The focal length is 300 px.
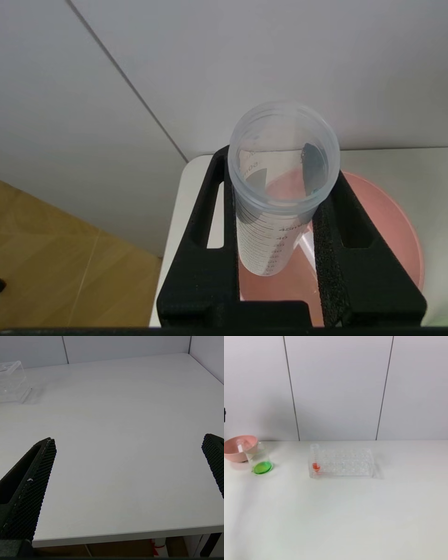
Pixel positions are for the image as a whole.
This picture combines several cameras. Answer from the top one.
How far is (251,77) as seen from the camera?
26.3 centimetres

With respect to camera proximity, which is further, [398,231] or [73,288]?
[73,288]

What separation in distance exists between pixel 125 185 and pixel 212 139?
9.09 inches

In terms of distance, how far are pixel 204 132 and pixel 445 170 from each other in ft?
0.89

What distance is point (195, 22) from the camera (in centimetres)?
22.2

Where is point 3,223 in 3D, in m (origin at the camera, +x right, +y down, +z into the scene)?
(-1.072, 0.268, 1.539)

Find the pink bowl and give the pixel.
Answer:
(383, 233)

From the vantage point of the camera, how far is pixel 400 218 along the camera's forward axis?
0.23m

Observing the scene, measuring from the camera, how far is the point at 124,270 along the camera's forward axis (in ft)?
3.99

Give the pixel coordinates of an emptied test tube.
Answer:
(275,196)

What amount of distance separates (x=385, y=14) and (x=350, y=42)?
0.095 ft

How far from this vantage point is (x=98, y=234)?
4.377 ft

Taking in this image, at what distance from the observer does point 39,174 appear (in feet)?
1.65

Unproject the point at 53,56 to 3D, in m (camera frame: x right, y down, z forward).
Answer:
(-0.145, -0.096, 0.265)

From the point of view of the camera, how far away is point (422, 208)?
30.0 centimetres

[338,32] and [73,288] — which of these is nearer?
[338,32]

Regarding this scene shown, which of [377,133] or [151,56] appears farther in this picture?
[377,133]

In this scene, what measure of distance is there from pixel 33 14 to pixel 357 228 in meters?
0.27

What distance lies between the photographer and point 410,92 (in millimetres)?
254
